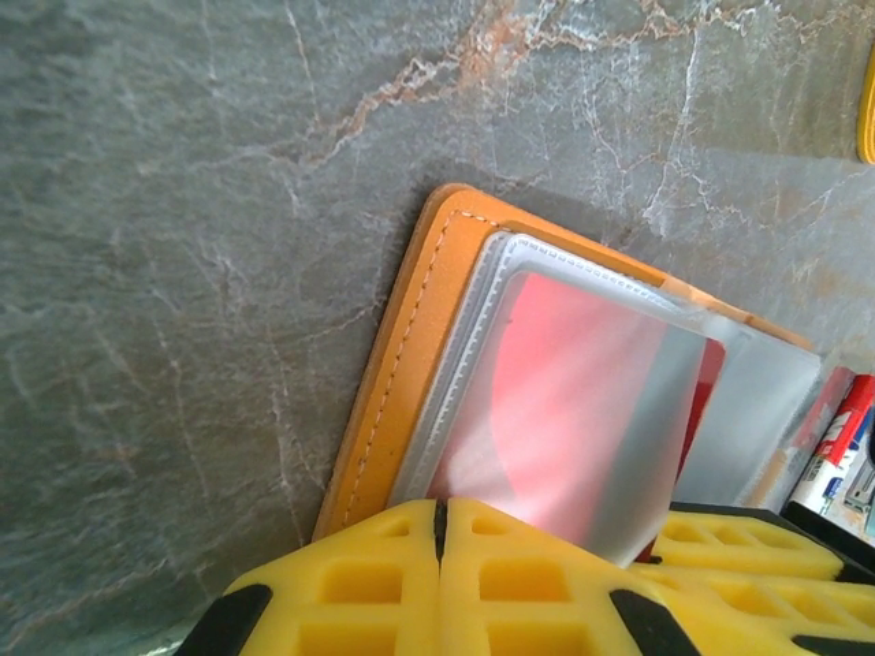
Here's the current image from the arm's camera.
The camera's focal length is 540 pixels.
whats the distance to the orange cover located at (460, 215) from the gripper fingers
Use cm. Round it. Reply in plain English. The distance separating the orange cover located at (460, 215) from the fingertips is 5 centimetres.
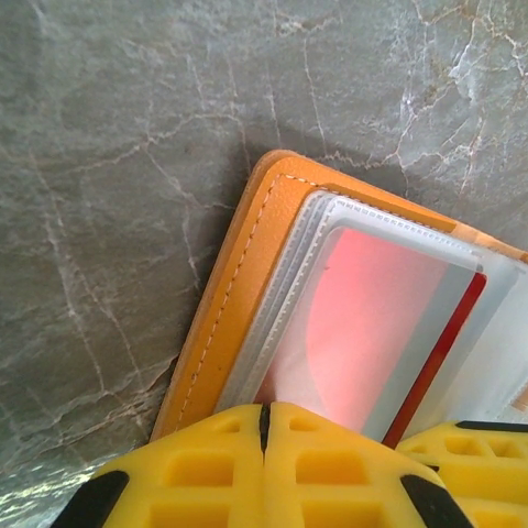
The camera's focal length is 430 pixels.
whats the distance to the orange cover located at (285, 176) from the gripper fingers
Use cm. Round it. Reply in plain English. The distance separating the orange cover located at (285, 176) from the fingertips is 5 centimetres.
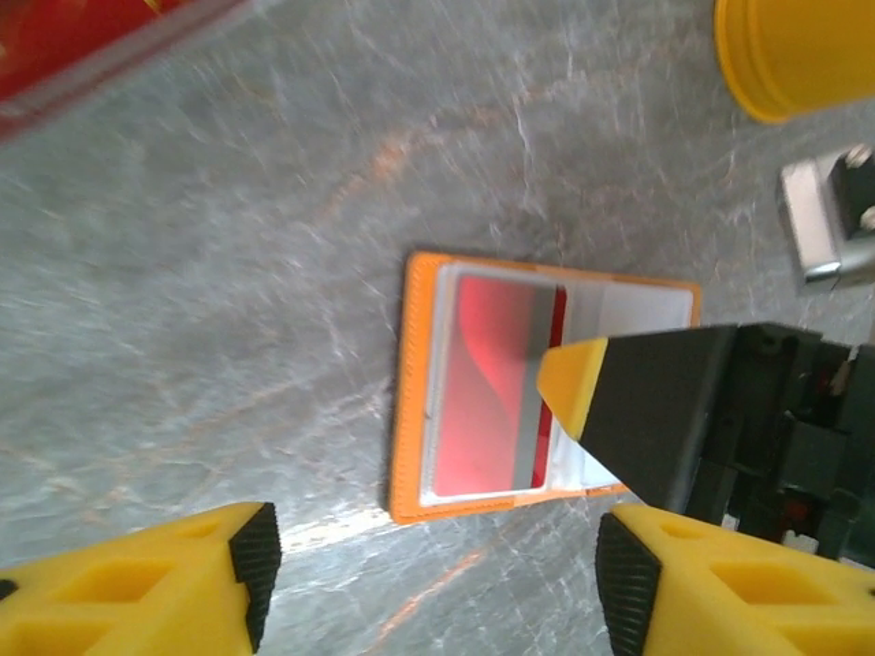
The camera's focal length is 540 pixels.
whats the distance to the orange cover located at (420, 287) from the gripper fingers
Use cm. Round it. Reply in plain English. The distance separating the orange cover located at (420, 287) from the fingertips is 12 centimetres.
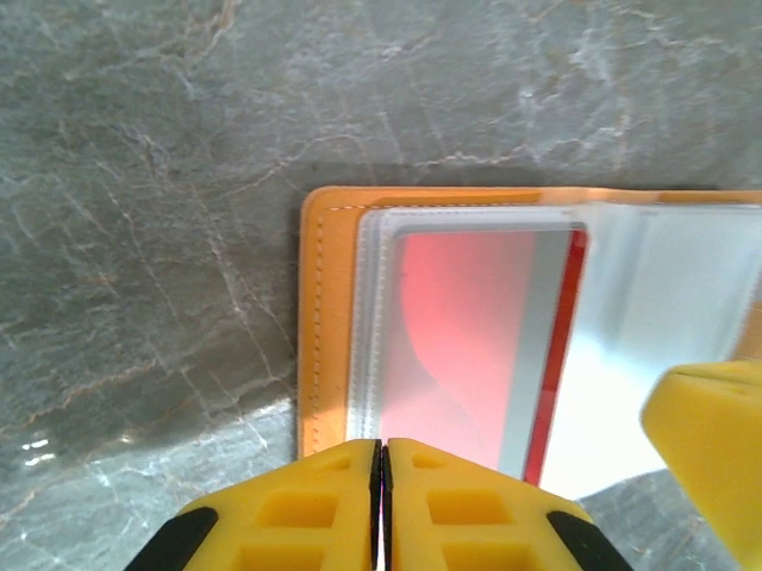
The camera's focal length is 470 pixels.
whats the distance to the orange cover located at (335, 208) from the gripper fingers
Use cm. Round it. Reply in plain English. The distance separating the orange cover located at (335, 208) from the fingertips is 5 centimetres.
